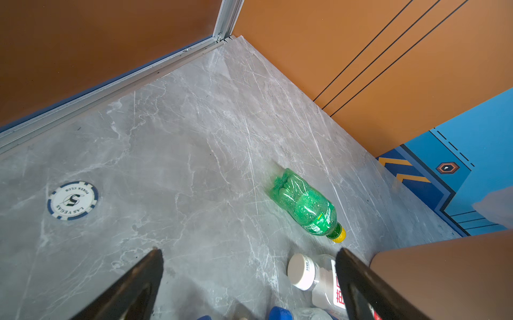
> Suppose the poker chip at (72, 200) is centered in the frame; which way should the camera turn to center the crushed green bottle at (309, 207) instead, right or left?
right
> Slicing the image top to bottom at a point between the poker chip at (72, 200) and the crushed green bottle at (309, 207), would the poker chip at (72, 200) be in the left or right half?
left
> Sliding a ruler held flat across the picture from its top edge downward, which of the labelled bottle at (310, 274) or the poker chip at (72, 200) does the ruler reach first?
the poker chip
